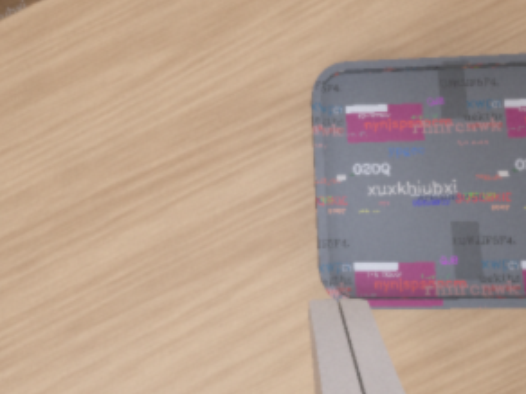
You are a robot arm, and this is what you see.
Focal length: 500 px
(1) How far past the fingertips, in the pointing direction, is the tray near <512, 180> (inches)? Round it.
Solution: 5 in
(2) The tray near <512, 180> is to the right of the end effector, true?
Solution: yes
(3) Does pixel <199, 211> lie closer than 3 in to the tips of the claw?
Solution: no
